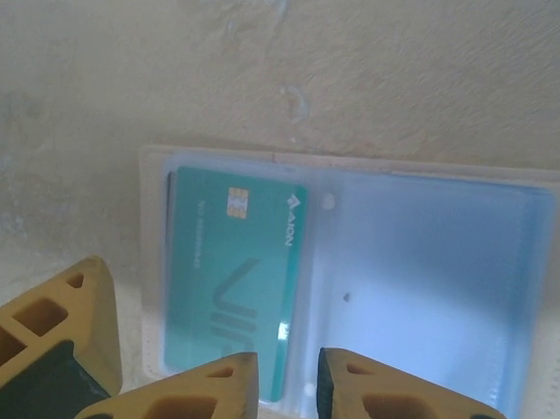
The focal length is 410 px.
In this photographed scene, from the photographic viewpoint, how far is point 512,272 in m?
0.124

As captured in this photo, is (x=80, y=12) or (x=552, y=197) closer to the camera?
(x=552, y=197)

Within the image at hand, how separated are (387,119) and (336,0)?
0.146ft

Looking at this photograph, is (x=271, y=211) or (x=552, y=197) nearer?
(x=552, y=197)

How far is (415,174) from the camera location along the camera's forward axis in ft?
0.440

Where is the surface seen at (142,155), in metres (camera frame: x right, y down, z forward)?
(-0.060, -0.024, 0.182)

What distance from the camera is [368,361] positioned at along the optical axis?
82 mm

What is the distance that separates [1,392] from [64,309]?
0.085ft

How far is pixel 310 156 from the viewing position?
149mm

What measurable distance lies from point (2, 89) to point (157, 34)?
0.341 feet

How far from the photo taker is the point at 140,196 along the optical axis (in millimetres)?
185

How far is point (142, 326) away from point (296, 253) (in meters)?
0.092

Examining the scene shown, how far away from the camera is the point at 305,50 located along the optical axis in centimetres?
14.6

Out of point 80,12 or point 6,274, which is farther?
point 6,274

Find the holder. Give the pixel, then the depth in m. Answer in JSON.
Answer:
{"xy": [436, 276], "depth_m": 0.133}

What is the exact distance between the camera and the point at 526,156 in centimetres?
12.1

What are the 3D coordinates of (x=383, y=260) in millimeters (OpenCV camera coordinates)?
(36, 18, 139)

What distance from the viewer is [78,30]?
190mm
